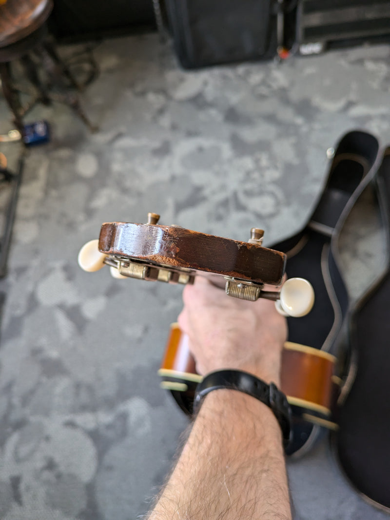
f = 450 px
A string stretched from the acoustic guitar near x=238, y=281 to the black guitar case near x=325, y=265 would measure 25.1 inches.
